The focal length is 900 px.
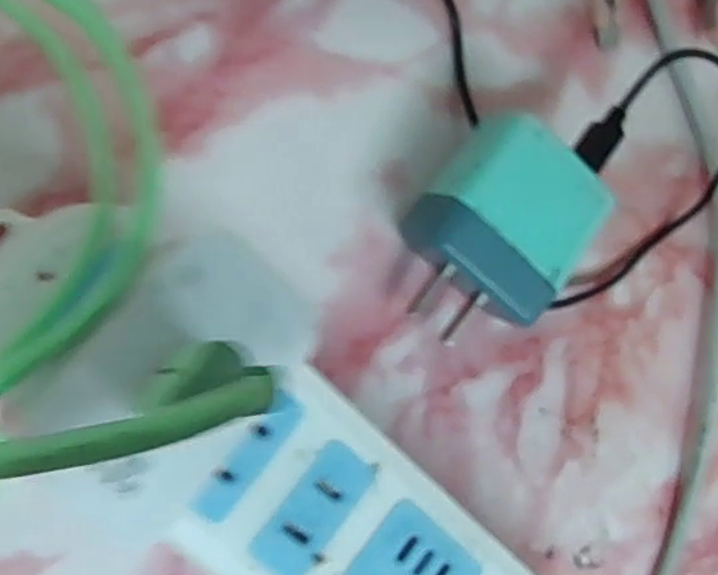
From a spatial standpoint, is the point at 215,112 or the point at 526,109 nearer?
the point at 215,112

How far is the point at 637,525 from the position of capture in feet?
0.940

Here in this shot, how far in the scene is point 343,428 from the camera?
20.5cm

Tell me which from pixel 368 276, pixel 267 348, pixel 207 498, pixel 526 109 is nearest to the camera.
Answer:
pixel 267 348

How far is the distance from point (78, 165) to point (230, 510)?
8.9 cm

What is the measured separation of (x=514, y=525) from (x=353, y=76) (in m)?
0.139

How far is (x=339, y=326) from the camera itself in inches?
9.36

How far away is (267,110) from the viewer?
23.2 cm

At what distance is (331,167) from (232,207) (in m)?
0.030

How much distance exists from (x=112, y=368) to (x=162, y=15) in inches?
4.71

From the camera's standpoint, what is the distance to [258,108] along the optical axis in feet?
0.756

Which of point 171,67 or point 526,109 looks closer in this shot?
point 171,67

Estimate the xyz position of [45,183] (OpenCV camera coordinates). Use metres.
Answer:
(-0.074, -0.025, 0.204)

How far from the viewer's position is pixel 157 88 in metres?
0.218

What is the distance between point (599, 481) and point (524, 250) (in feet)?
0.304

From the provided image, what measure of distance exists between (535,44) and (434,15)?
3.8 cm

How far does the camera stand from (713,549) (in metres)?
0.306

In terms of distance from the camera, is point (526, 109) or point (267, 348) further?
point (526, 109)

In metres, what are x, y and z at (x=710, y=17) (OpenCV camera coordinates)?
(0.136, -0.104, 0.314)

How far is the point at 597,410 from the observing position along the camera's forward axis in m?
0.279

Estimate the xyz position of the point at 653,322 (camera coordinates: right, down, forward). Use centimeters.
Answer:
(10.0, 1.1, 29.2)

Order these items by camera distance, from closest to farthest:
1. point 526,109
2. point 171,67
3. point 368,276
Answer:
point 171,67 < point 368,276 < point 526,109

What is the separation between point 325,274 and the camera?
0.237m
